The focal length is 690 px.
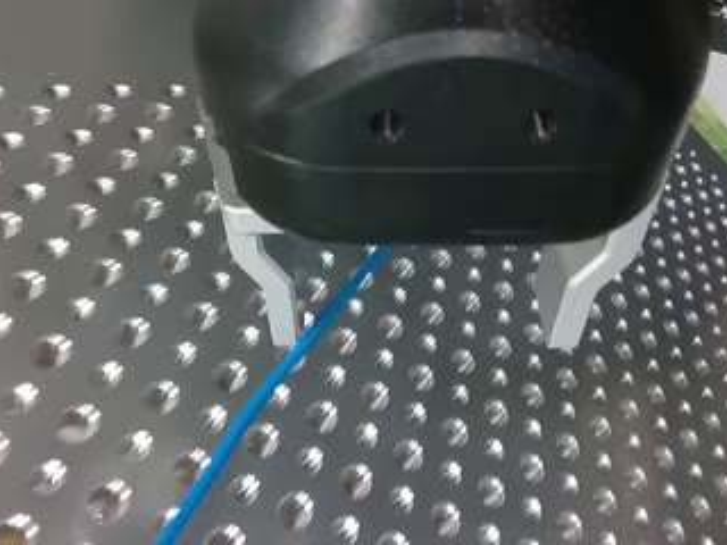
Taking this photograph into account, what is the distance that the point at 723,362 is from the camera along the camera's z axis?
304mm

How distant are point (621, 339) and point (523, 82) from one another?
9.05 inches

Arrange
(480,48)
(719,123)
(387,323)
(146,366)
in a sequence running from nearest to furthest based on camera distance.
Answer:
(480,48) < (146,366) < (387,323) < (719,123)

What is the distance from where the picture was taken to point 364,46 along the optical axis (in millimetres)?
71

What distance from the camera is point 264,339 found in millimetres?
201

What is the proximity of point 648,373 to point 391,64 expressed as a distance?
23.9cm

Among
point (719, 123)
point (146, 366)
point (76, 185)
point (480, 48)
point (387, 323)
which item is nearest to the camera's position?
point (480, 48)

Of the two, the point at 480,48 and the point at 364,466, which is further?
the point at 364,466

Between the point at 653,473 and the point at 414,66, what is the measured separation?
0.707 feet

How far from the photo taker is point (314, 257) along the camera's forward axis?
0.755ft

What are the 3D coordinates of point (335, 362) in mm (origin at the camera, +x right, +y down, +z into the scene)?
(-9, 27, 207)

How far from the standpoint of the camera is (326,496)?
0.179 m

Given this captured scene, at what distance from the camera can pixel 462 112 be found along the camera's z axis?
0.245 ft

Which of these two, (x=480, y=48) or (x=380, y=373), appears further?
(x=380, y=373)

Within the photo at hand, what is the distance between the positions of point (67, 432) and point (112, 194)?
0.078 metres

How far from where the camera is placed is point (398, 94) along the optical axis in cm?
7.3

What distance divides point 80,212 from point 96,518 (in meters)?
0.088

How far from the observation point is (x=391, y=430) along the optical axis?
0.201 m

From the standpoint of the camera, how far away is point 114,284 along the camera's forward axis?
7.49 inches

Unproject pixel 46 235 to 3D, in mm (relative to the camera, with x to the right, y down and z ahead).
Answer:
(-86, -10, 190)

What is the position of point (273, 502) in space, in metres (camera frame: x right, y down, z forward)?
(-0.023, 0.058, 0.172)

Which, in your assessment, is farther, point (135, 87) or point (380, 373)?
point (135, 87)

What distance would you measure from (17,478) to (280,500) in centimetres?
6.0
